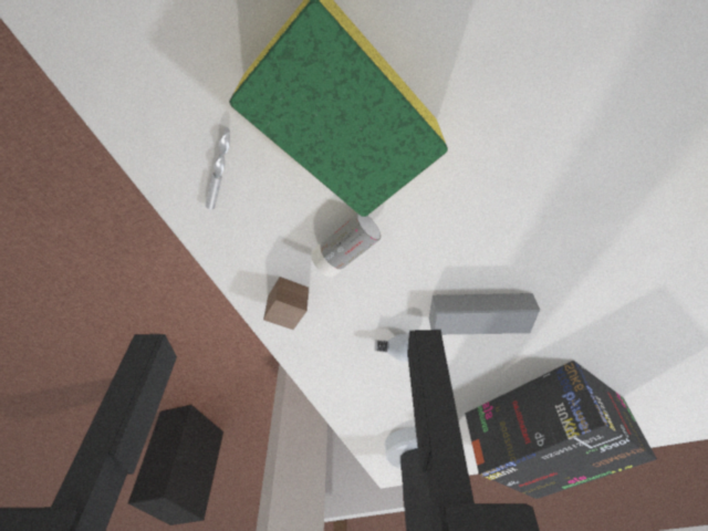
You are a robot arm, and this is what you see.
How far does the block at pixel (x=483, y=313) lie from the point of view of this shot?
36 centimetres or so.
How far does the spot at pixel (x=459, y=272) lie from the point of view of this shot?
36 centimetres or so.
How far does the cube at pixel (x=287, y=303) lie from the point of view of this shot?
34 centimetres or so.
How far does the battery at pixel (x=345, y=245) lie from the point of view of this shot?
30 centimetres or so.
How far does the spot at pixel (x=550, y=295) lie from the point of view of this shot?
38 centimetres or so.
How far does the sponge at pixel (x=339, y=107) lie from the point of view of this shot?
22 centimetres or so.
